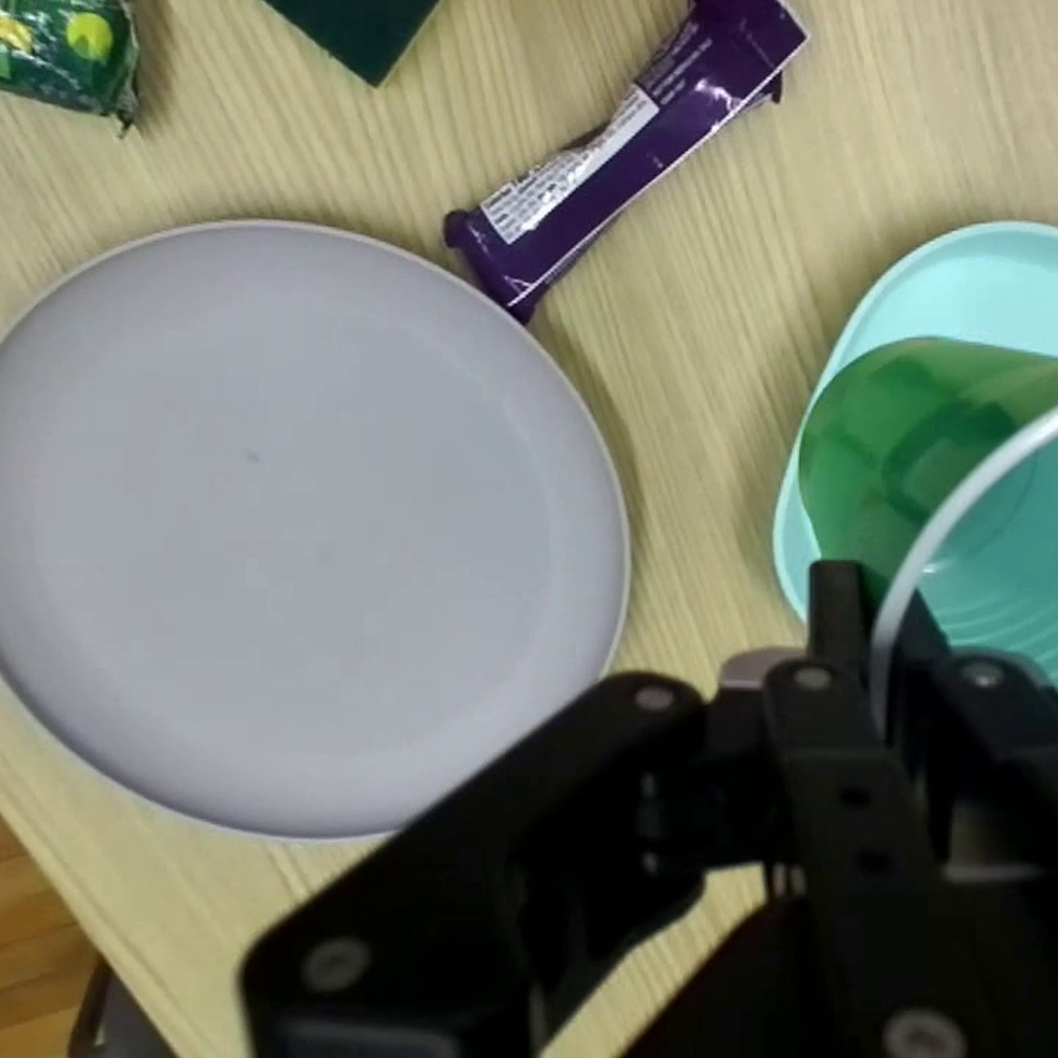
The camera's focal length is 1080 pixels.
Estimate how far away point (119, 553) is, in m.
0.43
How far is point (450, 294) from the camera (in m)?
0.40
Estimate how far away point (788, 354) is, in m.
0.42
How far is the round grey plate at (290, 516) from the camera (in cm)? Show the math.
Real size ≈ 26.1 cm
Edge pixels: (27, 706), (526, 333)
Apparent size = √((526 - 27)² + (706 - 333)²) = 623 px
Distance = focal length · real size / apparent size = 1080 · 26.1 / 623 = 45.2 cm
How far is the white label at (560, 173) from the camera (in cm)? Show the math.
Real size ≈ 7.0 cm
Edge pixels: (493, 227), (652, 100)
Apparent size = √((652 - 493)² + (227 - 100)²) = 203 px
Distance = focal length · real size / apparent size = 1080 · 7.0 / 203 = 37.2 cm
